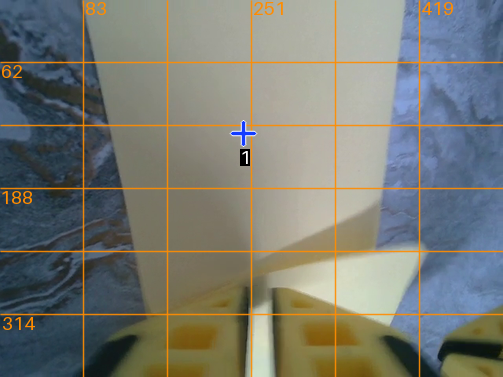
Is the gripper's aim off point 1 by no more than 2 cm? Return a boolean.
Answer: false
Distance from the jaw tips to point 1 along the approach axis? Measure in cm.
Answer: 0.9
